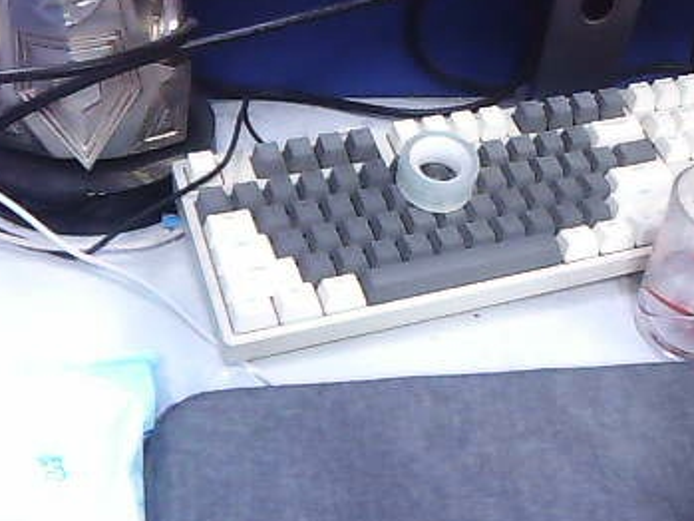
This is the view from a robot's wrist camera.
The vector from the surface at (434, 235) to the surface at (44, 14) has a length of 9.3 in.
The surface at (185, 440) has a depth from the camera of 15.6 in.
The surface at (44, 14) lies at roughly 19.8 in from the camera.
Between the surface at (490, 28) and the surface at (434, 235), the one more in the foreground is the surface at (434, 235).
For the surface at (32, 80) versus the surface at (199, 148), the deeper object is the surface at (199, 148).
